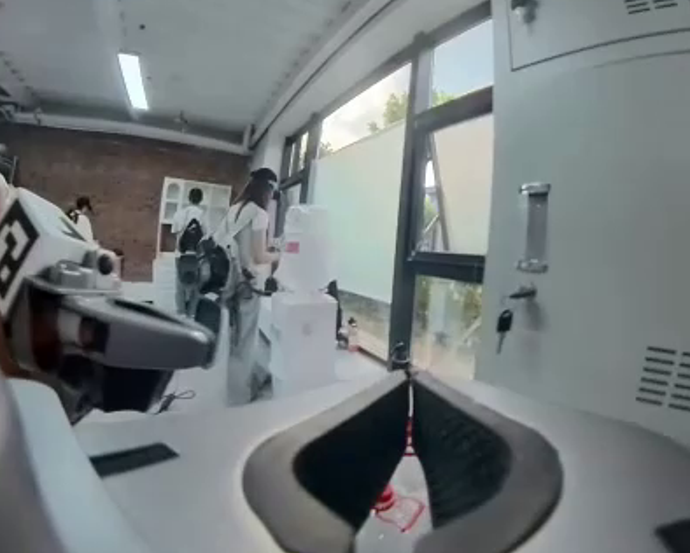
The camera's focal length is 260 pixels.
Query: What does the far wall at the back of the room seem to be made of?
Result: It seems to be made of brick.
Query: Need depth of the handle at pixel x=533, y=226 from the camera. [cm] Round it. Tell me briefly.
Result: Close to 25 centimeters.
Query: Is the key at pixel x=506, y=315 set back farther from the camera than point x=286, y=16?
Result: No.
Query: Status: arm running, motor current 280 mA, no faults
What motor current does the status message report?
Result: 280 mA
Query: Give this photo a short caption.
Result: Robot gripper in a busy workroom
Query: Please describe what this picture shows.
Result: A gripper with dark fingers is in the foreground of a room with a grey cabinet on the right, large windows, and several people standing farther back.
